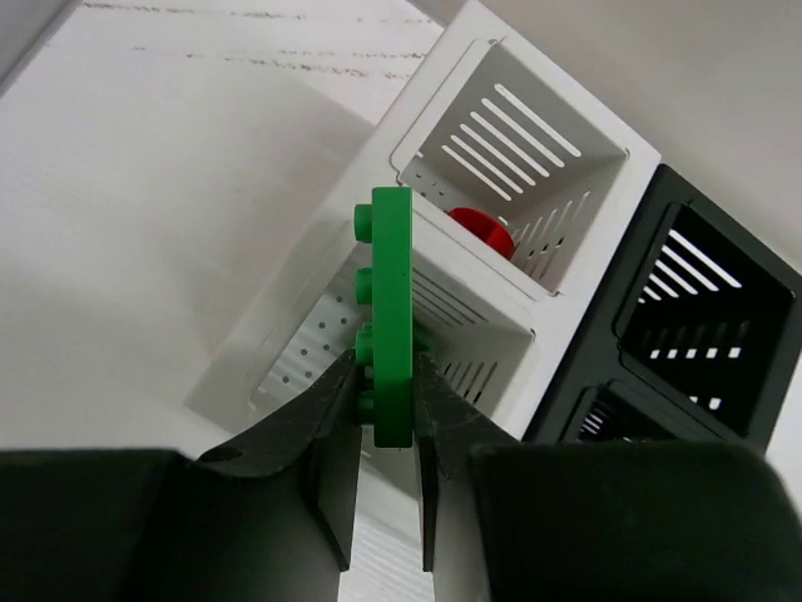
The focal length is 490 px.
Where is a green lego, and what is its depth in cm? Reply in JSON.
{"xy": [382, 225], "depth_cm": 11.5}
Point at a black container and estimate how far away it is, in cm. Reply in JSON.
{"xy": [683, 351], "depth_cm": 26.8}
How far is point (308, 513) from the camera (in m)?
0.06
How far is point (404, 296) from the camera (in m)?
0.12
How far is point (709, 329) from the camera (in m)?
0.26
